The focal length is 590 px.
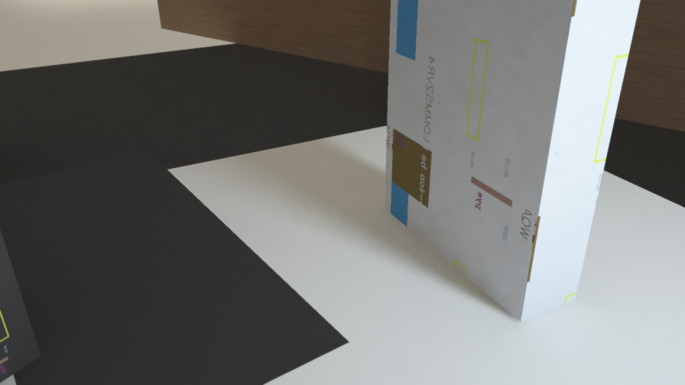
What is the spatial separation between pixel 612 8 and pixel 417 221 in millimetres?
259

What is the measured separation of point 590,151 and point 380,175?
30.5 centimetres

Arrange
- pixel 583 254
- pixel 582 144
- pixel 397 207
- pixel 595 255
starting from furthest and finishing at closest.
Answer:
pixel 397 207 → pixel 595 255 → pixel 583 254 → pixel 582 144

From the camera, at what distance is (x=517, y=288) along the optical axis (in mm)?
443

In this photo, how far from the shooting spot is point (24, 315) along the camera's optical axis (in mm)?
399

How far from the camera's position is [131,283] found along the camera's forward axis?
0.497m

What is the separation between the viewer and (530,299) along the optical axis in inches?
17.41

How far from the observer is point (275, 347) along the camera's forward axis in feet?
1.396

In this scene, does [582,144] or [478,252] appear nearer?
[582,144]

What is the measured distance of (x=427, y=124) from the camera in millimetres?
503

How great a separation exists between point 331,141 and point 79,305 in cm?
39.3

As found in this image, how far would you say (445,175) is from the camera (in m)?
0.496

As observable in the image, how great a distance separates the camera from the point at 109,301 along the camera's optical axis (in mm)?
475

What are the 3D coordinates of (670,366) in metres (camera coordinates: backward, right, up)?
(-0.407, 0.227, -0.120)

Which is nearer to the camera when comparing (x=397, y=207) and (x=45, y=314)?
(x=45, y=314)

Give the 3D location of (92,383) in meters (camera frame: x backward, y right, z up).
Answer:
(-0.396, -0.169, -0.129)

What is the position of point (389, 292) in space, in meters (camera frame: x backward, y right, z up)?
(-0.483, 0.039, -0.083)

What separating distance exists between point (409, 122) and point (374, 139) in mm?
250

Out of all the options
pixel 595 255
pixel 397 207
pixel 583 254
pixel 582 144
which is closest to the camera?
pixel 582 144

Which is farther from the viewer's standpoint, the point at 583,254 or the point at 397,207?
the point at 397,207

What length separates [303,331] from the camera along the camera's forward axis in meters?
0.441

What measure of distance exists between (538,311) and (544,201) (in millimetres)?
101

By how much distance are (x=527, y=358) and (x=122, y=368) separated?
0.283 metres
